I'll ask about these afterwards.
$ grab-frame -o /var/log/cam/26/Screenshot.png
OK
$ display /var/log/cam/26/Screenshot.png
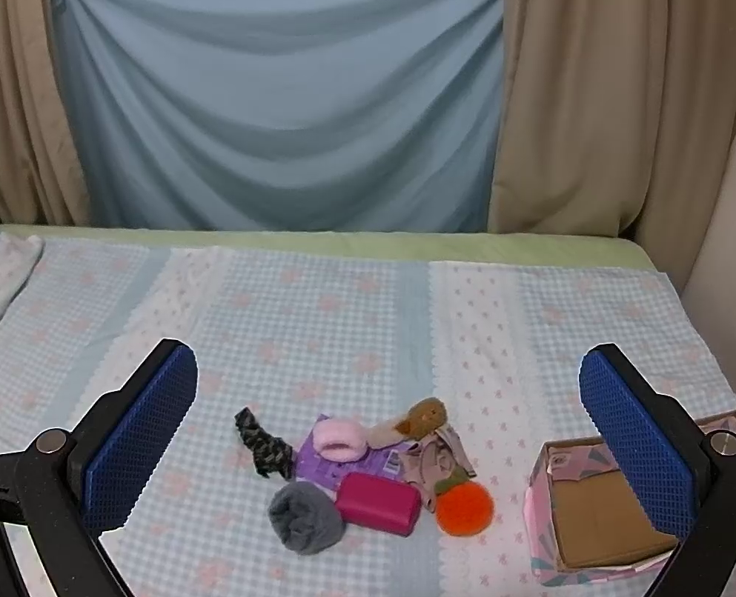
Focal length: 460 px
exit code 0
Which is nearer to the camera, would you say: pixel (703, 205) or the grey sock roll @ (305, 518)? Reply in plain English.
Comparing pixel (703, 205) with the grey sock roll @ (305, 518), the nearer to the camera is the grey sock roll @ (305, 518).
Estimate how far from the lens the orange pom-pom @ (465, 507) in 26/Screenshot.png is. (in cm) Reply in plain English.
The estimated depth of the orange pom-pom @ (465, 507) in 26/Screenshot.png from the camera is 53.1 centimetres.
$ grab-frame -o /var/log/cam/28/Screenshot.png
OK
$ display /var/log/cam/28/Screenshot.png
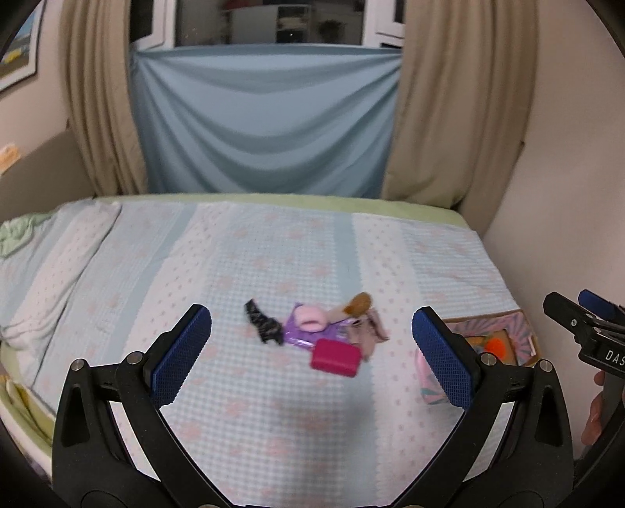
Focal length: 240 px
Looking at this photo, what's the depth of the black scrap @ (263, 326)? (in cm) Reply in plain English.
In camera coordinates, the black scrap @ (263, 326) has a depth of 50.6 centimetres.
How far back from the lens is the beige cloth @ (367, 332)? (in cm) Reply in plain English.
Looking through the camera, the beige cloth @ (367, 332) is about 50.3 centimetres away.
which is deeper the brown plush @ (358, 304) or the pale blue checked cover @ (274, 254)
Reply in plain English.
In terms of distance to the camera, between the brown plush @ (358, 304) and the pale blue checked cover @ (274, 254) the larger belongs to the pale blue checked cover.
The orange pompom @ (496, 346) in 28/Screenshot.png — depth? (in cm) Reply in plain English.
Looking through the camera, the orange pompom @ (496, 346) in 28/Screenshot.png is about 42.8 centimetres away.
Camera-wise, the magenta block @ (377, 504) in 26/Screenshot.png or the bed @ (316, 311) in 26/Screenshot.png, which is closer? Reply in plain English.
For the magenta block @ (377, 504) in 26/Screenshot.png versus the bed @ (316, 311) in 26/Screenshot.png, closer to the camera is the magenta block.
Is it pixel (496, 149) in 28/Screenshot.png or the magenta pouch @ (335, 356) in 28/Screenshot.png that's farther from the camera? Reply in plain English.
Between pixel (496, 149) in 28/Screenshot.png and the magenta pouch @ (335, 356) in 28/Screenshot.png, the more distant from the lens is pixel (496, 149) in 28/Screenshot.png.
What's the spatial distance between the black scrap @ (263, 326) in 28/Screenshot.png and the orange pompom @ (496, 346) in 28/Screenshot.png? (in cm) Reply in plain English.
The black scrap @ (263, 326) in 28/Screenshot.png and the orange pompom @ (496, 346) in 28/Screenshot.png sit about 58.1 centimetres from each other.
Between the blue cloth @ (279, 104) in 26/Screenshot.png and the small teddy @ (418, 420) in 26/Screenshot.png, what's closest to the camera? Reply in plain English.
The blue cloth @ (279, 104) in 26/Screenshot.png and the small teddy @ (418, 420) in 26/Screenshot.png differ in depth, and the closer of them is the small teddy.
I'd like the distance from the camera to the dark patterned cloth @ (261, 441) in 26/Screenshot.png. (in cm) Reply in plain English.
The z-distance from the camera to the dark patterned cloth @ (261, 441) in 26/Screenshot.png is 61.3 centimetres.
